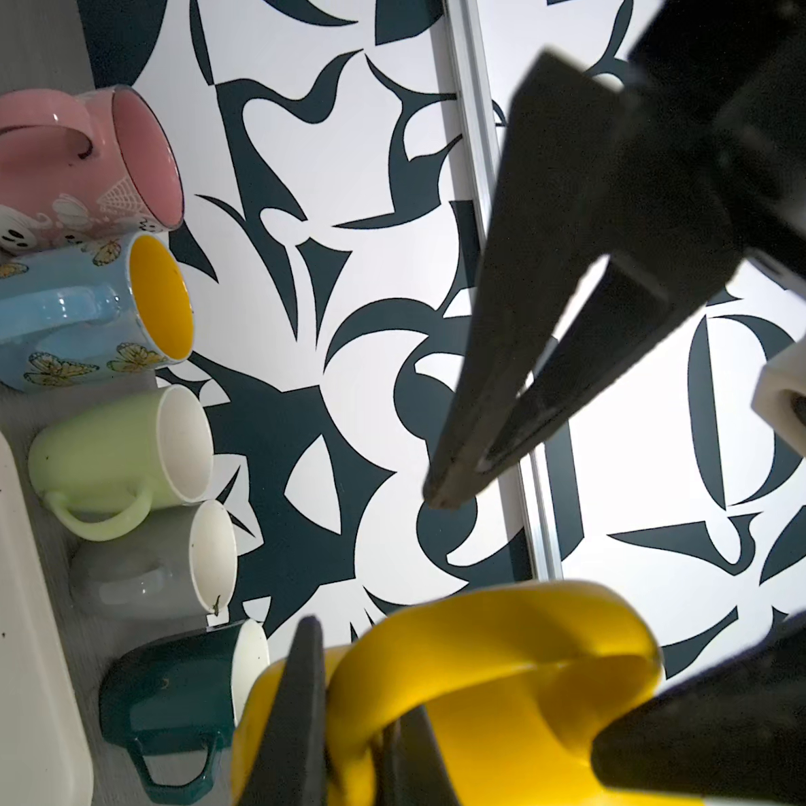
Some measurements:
Operator: Which of the green mug at (123, 461) or the yellow mug at (436, 656) could be slid right, as the camera sees it, without getting any closer to the other?
Robot: the yellow mug
Operator: Rebuilding this photo as paper cutout layers, should the green mug at (123, 461) be placed behind the yellow mug at (436, 656)?
Robot: yes
Operator: To narrow the gap between the yellow mug at (436, 656) and the green mug at (123, 461) by nudging only the green mug at (123, 461), which side of the green mug at (123, 461) do you touch, left or right, in the camera's view?
Robot: left
Operator: Moving the yellow mug at (436, 656) and the green mug at (123, 461) only sideways so that one eclipses the other as seen from the camera, which gets eclipsed, the yellow mug at (436, 656) or the green mug at (123, 461)?
Robot: the green mug
